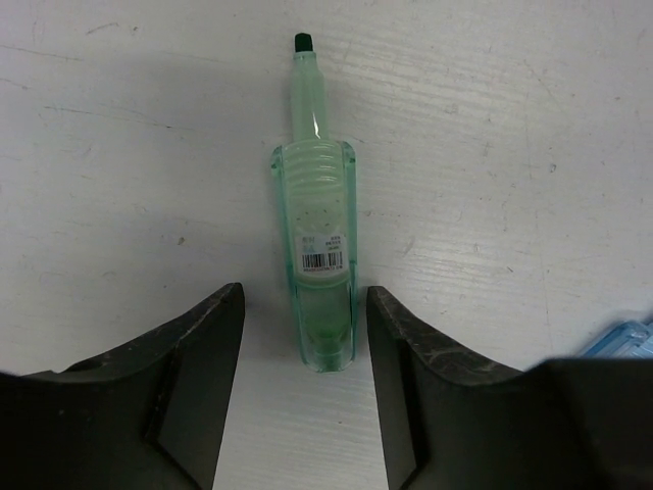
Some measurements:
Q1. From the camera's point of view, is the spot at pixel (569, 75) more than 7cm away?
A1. yes

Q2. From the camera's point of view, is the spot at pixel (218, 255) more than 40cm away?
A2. no

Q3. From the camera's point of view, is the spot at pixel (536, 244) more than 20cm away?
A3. no

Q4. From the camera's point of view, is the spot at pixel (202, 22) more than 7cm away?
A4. yes

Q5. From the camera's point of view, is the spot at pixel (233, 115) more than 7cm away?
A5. yes

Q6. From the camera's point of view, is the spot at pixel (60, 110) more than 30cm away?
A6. no

